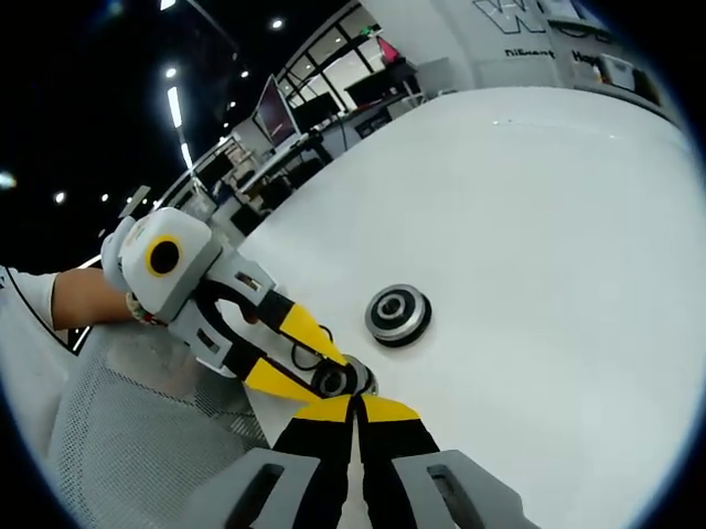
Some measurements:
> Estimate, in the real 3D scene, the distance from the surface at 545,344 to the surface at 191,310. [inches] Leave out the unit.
9.3
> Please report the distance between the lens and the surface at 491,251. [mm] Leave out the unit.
158
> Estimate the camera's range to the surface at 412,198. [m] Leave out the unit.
0.265
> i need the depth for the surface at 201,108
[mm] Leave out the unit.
2564
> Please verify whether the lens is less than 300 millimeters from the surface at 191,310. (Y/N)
Y
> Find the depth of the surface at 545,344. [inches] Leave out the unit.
3.8
